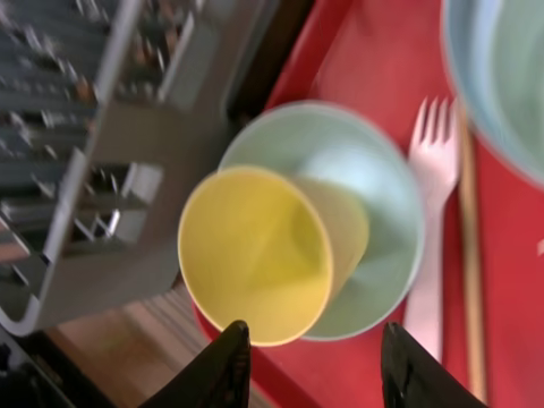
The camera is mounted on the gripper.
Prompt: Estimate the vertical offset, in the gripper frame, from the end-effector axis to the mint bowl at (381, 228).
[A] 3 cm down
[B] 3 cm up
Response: [A] 3 cm down

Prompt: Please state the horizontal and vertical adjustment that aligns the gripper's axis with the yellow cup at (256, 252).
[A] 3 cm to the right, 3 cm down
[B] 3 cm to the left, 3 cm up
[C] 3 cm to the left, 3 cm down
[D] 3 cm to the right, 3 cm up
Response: [C] 3 cm to the left, 3 cm down

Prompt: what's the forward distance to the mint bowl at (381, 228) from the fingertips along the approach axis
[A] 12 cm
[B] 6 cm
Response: [A] 12 cm

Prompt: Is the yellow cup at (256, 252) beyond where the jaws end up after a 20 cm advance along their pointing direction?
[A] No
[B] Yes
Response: [A] No

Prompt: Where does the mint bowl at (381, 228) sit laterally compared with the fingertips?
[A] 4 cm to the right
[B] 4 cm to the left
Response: [A] 4 cm to the right

